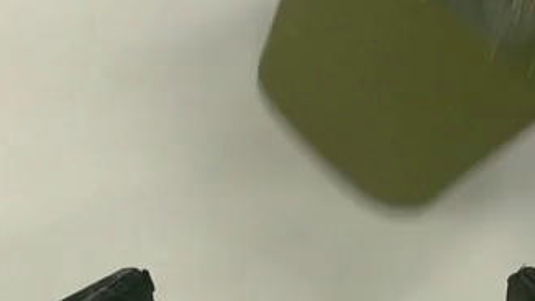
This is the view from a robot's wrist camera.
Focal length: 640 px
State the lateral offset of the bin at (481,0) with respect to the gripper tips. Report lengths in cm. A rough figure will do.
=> 7 centimeters to the right, roughly.
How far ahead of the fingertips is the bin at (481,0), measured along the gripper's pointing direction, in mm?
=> 223 millimeters or so.
